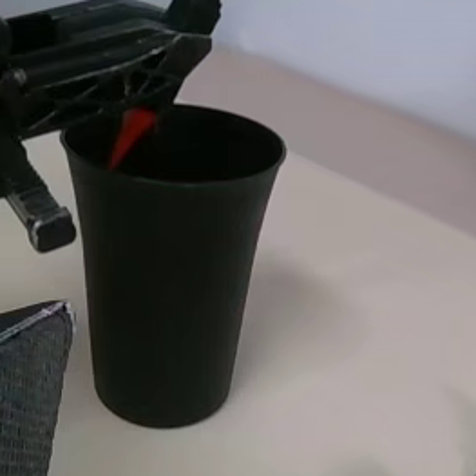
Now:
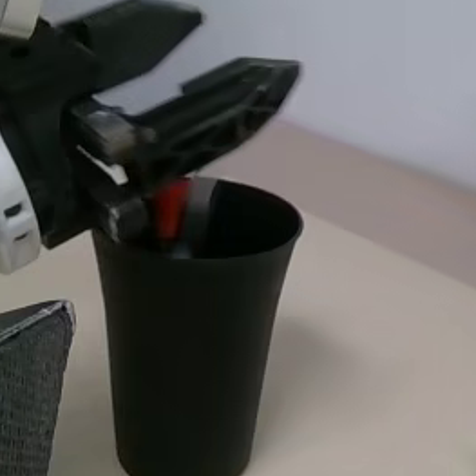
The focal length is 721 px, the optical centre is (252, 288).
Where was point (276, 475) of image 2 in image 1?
[254, 409]
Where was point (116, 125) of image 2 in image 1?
moved
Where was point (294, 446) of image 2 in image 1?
[273, 381]
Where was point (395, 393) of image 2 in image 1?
[376, 331]
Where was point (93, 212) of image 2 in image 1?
moved
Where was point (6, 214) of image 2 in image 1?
moved
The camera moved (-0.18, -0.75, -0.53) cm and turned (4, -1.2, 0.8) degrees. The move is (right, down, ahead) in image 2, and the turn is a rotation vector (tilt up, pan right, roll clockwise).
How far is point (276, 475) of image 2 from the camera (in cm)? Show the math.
Match in image 1: (254, 409)
Lens distortion: small
Without the rotation = (254, 409) rotated by (-4, 1.2, -0.8) degrees = (271, 461)
Shift in y = 461 - 475 = -14 px
Pixels from centre = 461 - 288 = 173 px
Depth = (focal length * move down - pixels from centre * move ahead) / shift = (721 * (-0.75) - 173 * (-0.53)) / (-14) = (-540.75 - (-91.69)) / (-14) = -449.06 / (-14) = 32.1 cm
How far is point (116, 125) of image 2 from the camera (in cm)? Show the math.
Match in image 1: it moved, so can't triangulate
Estimated depth: about 19.8 cm
